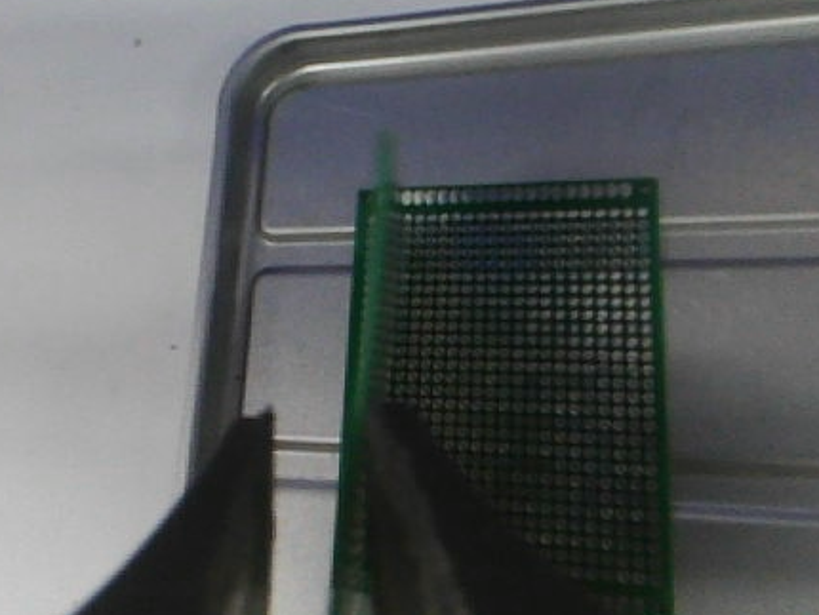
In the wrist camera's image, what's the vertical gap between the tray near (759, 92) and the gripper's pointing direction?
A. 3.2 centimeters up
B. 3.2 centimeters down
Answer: A
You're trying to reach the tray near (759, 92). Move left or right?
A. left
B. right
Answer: B
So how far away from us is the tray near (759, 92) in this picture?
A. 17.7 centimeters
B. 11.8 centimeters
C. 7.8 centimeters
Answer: A
